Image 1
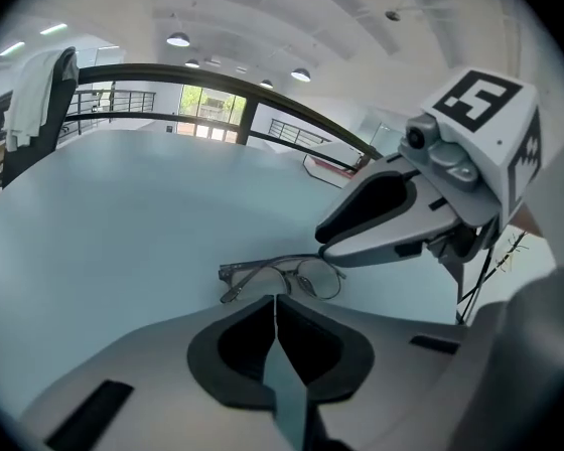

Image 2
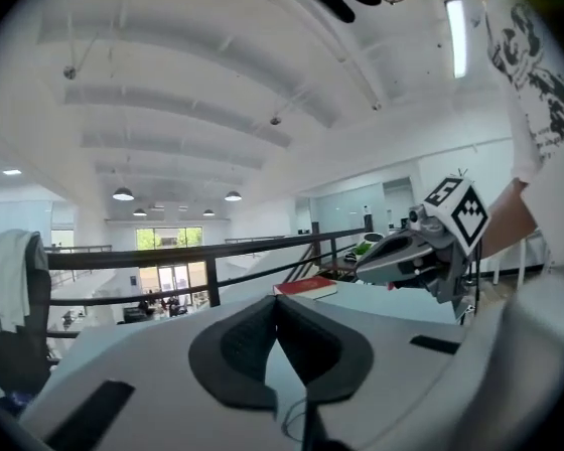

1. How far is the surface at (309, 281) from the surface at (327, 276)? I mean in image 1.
About 0.031 m apart.
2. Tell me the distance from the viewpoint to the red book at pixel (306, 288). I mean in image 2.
Maybe 0.679 m.
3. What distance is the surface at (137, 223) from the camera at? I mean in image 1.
The depth is 0.136 m.
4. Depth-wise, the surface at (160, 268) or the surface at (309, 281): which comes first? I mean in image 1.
The closer one is the surface at (160, 268).
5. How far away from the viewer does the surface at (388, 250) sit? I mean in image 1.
Close to 0.097 m.
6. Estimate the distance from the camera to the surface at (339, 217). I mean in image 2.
The camera is 5.065 m from the surface at (339, 217).
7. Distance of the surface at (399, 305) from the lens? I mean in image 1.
It's roughly 0.182 m from the lens.
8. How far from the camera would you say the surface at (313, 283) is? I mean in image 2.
0.732 m.
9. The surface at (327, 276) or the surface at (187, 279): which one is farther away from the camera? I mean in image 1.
My answer is the surface at (327, 276).
